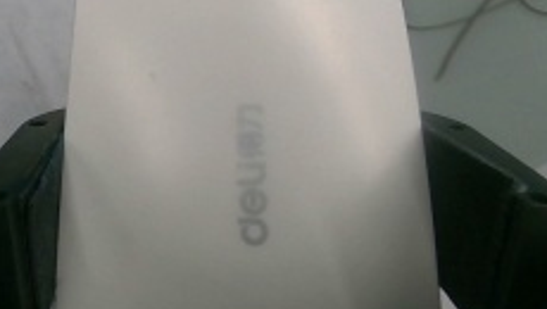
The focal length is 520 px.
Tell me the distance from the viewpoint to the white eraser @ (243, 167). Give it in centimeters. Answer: 8.5
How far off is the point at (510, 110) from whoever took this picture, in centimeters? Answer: 17.1
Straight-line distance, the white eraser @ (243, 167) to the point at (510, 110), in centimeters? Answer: 11.7
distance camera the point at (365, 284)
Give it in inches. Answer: 3.4
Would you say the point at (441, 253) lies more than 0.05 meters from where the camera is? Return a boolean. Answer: true
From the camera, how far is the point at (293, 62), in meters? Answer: 0.090
